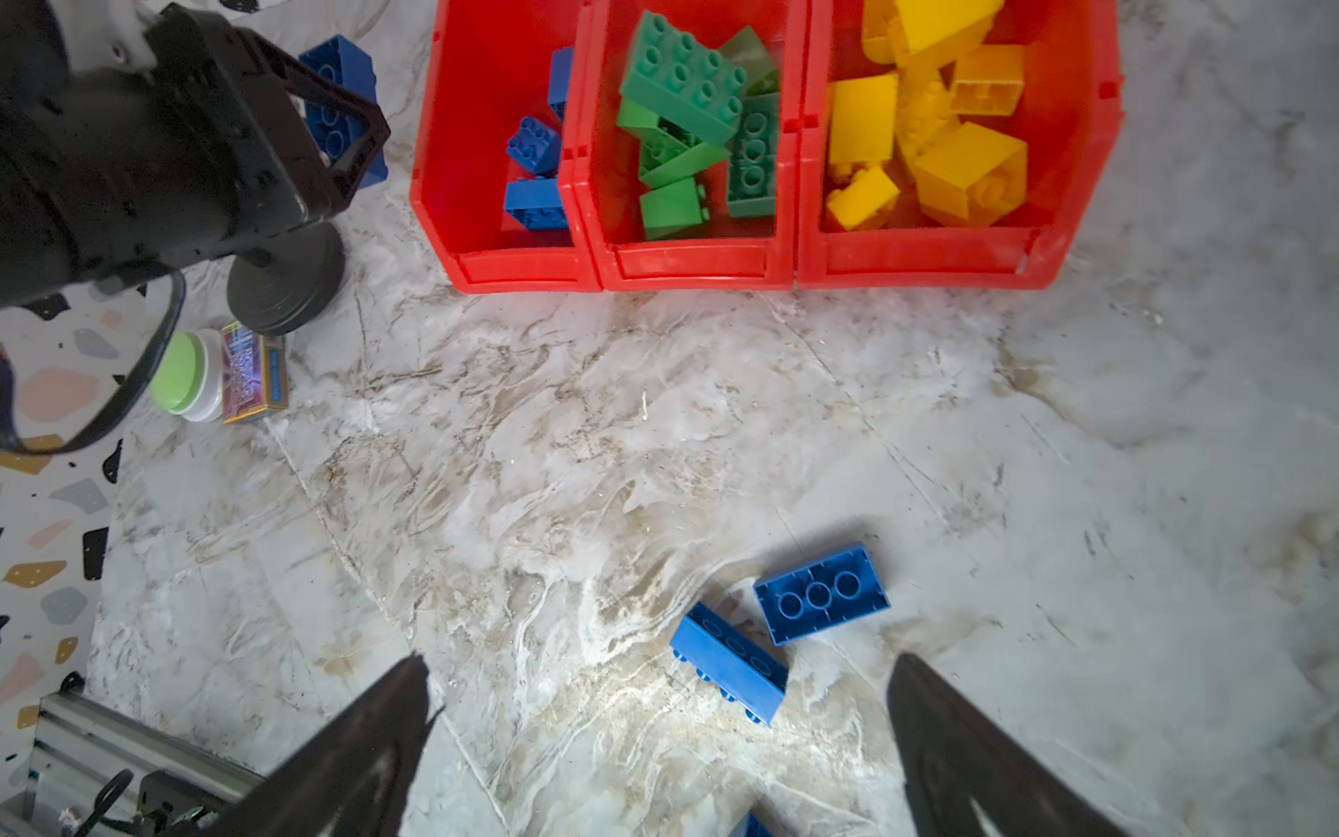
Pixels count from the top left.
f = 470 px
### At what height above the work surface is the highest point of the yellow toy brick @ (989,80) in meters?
0.032 m

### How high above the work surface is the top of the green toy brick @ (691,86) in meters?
0.099 m

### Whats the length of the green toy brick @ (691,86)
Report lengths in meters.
0.064 m

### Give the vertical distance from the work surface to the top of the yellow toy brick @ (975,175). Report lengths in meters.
0.048 m

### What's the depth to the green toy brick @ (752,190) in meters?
0.286 m

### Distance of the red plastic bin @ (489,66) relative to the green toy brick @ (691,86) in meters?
0.195 m

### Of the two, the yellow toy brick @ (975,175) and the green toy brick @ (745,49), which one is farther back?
the green toy brick

